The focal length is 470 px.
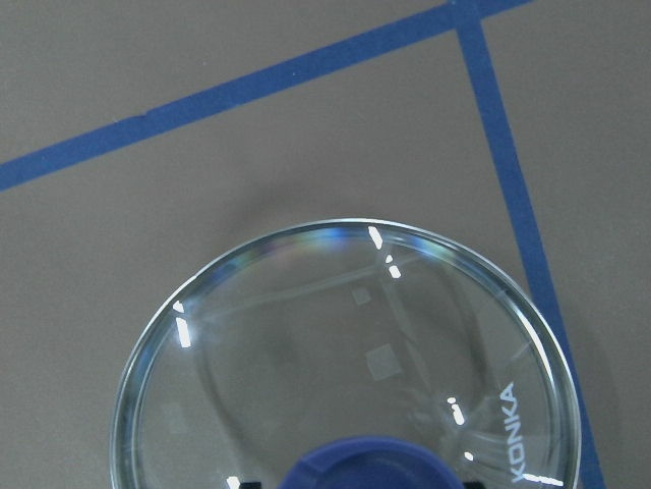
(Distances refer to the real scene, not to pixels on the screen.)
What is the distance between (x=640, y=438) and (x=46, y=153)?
29.1 cm

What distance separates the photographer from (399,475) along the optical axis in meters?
0.153

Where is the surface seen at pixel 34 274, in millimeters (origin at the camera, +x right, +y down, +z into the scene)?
(-125, 12, 202)

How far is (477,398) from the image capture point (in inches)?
8.03

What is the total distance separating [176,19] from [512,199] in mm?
153

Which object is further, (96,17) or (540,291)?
(540,291)

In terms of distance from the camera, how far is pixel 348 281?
0.649ft

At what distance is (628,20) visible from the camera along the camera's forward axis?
0.187m

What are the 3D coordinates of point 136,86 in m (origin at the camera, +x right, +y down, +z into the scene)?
(-0.075, -0.064, 0.189)

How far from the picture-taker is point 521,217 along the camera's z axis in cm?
19.9

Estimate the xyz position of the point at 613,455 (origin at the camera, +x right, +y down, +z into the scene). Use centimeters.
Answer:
(13.5, 9.8, 22.0)

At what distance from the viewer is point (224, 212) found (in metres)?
0.198

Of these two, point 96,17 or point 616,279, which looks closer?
point 96,17

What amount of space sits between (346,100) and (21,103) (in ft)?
0.429

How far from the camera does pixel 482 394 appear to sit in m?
0.204

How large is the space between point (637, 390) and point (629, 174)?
98 mm

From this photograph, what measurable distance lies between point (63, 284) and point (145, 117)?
0.080 m

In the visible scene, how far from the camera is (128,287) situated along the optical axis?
203 millimetres

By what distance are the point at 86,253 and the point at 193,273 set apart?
0.046m

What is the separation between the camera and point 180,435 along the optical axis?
0.678 ft
